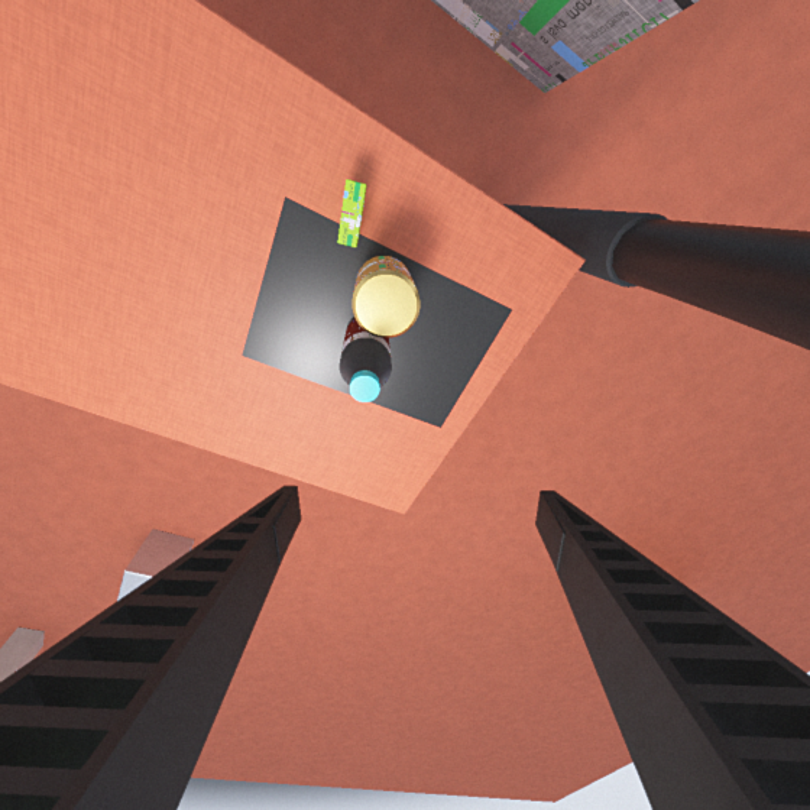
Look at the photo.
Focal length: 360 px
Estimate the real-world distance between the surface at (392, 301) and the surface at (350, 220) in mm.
104
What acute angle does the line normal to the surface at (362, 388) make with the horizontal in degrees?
90
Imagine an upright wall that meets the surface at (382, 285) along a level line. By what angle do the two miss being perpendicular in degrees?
0
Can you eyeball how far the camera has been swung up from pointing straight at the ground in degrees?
30
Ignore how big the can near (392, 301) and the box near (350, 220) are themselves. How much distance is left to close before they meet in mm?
24
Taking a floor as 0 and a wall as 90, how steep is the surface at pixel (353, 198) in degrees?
0
